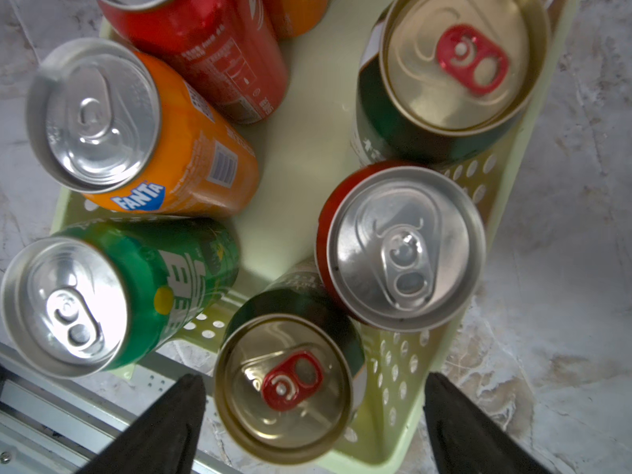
**Question:** What depth would a depth sensor at the camera report for the point at (540, 69) (mm)? A rough figure will do. Number only.
**Answer:** 86

**Question:** Which has the larger depth value, the red can seen at (404, 245) or the point at (591, 133)?
**Answer:** point at (591, 133)

**Question:** If I'm looking through this camera, how far away is the point at (224, 21) (mm)? A rough figure will do. Number only.
**Answer:** 112

**Question:** Can you tell how far the dark green can seen at (285, 386) is from the camera (mm)? A rough figure will do. Number only.
**Answer:** 100

**Question:** distance from camera to the point at (235, 421) (mm)? A rough figure will do. Number only.
**Answer:** 104

